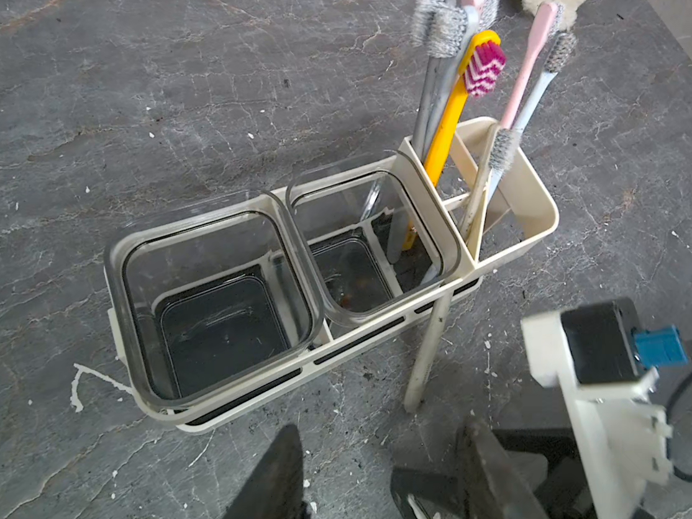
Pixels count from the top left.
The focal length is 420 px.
Q: Say the move that gets the fingers lined up with the pink brush seen at column 546, row 18.
A) left 8.6 cm / down 7.4 cm
B) right 8.6 cm / down 7.4 cm
C) right 8.6 cm / up 7.4 cm
D) left 8.6 cm / up 7.4 cm
A: C)
Q: how far till the fingertips are even with the pink brush seen at column 546, row 18
A) 8.0 cm
B) 17.6 cm
A: B)
